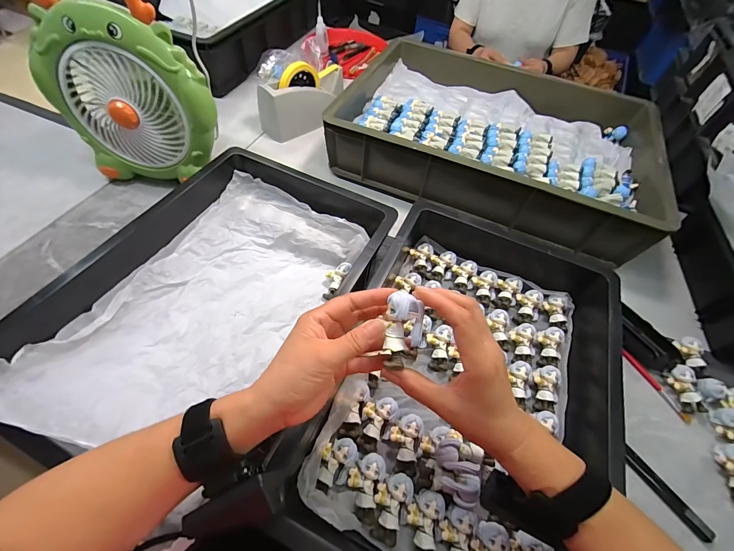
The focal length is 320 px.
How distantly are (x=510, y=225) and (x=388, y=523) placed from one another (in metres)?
0.48

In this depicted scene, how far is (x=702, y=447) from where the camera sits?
0.39 metres

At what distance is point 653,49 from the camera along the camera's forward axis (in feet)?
4.55

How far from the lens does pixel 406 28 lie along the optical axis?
1.74 metres

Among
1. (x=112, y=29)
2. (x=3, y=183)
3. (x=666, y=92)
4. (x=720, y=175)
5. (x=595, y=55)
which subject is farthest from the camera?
(x=595, y=55)

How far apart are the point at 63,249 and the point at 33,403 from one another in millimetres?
284

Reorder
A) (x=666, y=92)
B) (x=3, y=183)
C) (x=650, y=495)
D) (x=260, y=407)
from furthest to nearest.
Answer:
(x=666, y=92) > (x=3, y=183) > (x=650, y=495) > (x=260, y=407)

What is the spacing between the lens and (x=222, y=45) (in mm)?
698

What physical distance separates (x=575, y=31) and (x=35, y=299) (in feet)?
4.38

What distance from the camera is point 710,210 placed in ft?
1.65

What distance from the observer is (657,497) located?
359 millimetres

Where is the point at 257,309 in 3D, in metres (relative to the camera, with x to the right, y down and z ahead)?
(-0.151, 0.047, 0.447)

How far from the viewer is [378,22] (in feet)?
6.03

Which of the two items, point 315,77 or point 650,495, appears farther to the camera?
point 315,77

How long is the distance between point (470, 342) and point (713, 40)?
83.3 cm

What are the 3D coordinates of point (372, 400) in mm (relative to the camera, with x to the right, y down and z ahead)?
(7, 154, 401)

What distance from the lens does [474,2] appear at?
961 mm

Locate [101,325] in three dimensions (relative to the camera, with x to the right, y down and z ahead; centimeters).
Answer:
(-33.6, 6.4, 41.0)

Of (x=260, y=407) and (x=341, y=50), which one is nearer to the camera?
(x=260, y=407)

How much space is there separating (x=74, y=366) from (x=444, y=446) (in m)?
0.43

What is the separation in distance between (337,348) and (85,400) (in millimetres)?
317

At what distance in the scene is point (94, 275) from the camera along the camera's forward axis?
0.40 m
